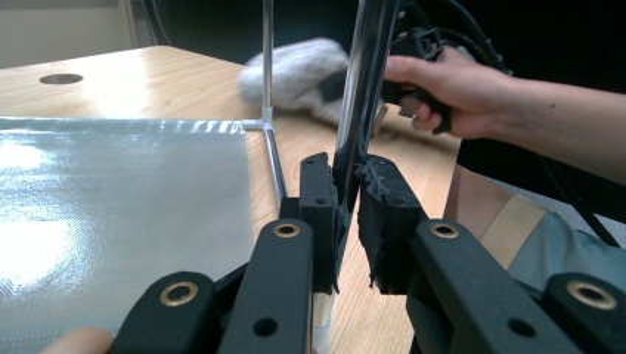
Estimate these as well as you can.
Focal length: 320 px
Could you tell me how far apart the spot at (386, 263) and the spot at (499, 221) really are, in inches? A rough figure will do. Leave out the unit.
12

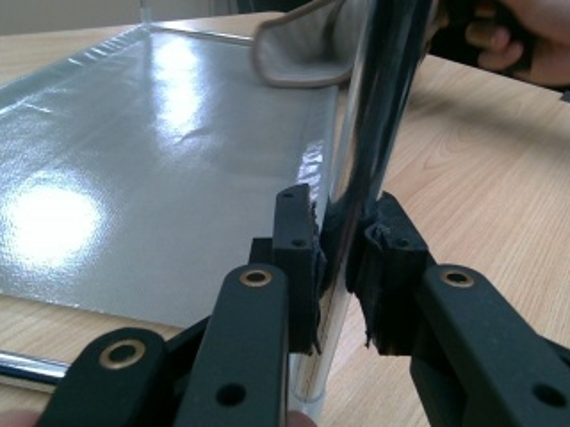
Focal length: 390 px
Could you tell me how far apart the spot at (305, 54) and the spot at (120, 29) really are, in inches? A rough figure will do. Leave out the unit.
10

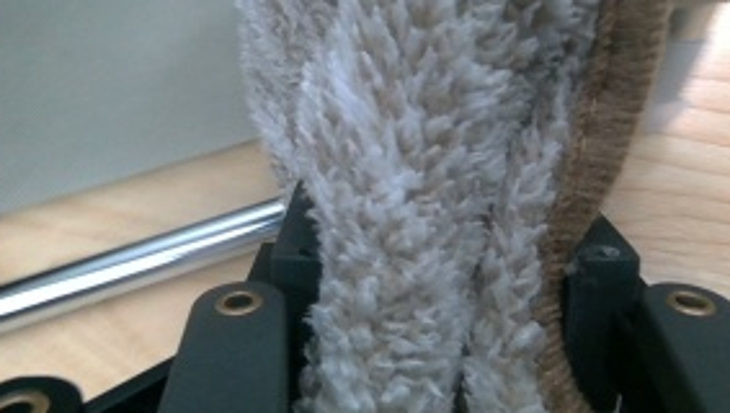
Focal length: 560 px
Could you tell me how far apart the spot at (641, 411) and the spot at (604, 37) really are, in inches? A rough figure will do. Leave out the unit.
2

